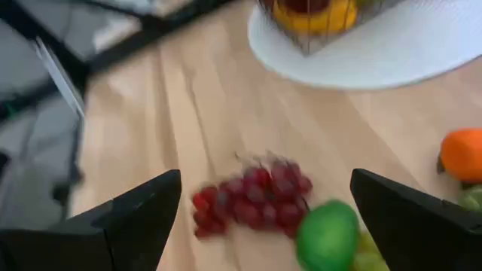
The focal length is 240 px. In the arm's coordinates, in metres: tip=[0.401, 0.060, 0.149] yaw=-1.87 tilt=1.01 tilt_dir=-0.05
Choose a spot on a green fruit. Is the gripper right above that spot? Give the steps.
Green fruit: pixel (327, 238)
Going straight down, the gripper lands at: (307, 233)
Offset right in the image ≈ 0.015 m
Offset up in the image ≈ -0.006 m
Image right, in the arm's axes = (cos(yaw), sin(yaw)) = (cos(-1.87), sin(-1.87)) = (-0.295, -0.956)
Image up, in the arm's axes = (-sin(yaw), cos(yaw)) = (0.956, -0.295)
Move = offset right · image right + offset up · image up = 0.015 · (-0.295, -0.956) + (-0.006) · (0.956, -0.295) = (-0.010, -0.013) m
New position = tip + move = (0.401, 0.060) + (-0.010, -0.013) = (0.391, 0.047) m
Distance to move = √((-0.010)² + (-0.013)²) = 0.016 m
Lined up (within 0.02 m)? 0.016 < 0.02, so yes
